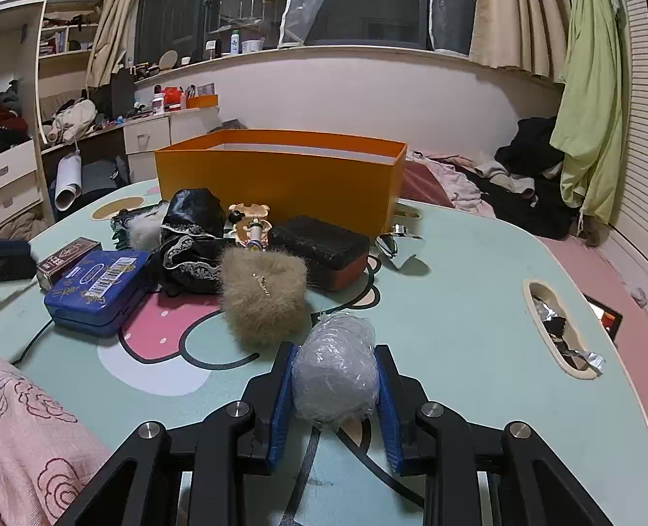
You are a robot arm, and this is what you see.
The orange box at (x=281, y=178) has a depth from the camera of 227 millimeters.
Between the tan fluffy pouch at (x=264, y=296) and the black case at (x=319, y=250), the one lying at greater depth is the black case.
Of pixel (x=155, y=363) and pixel (x=262, y=99), the one farther from the camera is pixel (x=262, y=99).
Between pixel (x=253, y=520) and the blue tin at (x=97, y=291), the greater distance from the camera belongs to the blue tin at (x=97, y=291).
